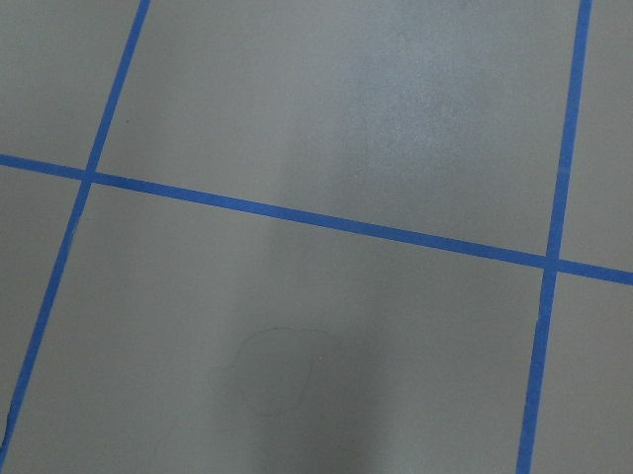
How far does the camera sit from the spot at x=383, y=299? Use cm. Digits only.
36.8
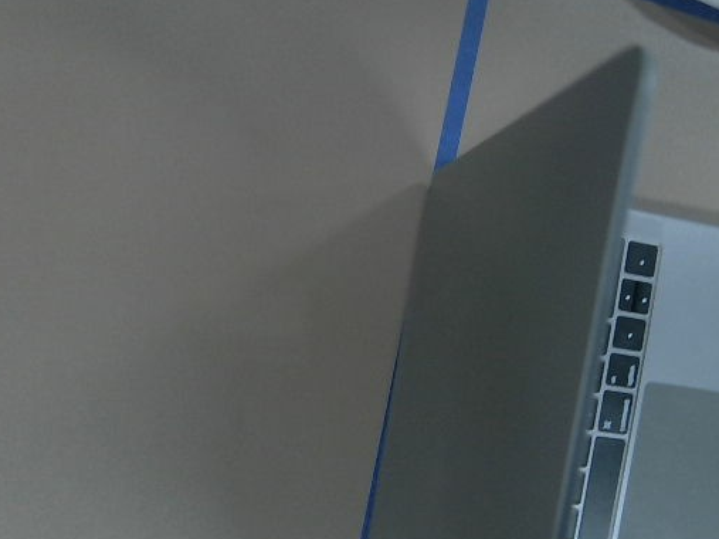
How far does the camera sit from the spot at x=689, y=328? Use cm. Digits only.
33.0
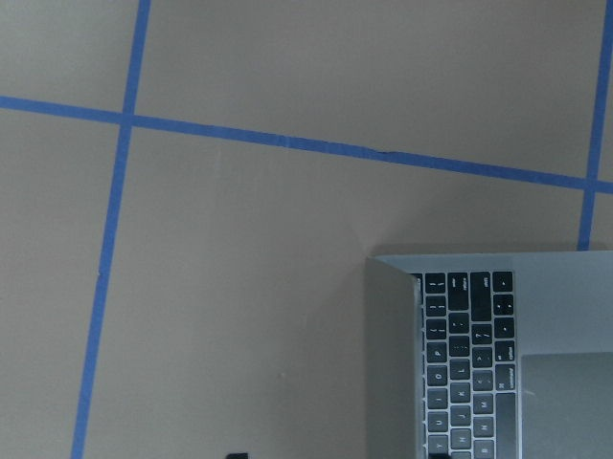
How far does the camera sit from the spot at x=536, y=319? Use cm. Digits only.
37.4
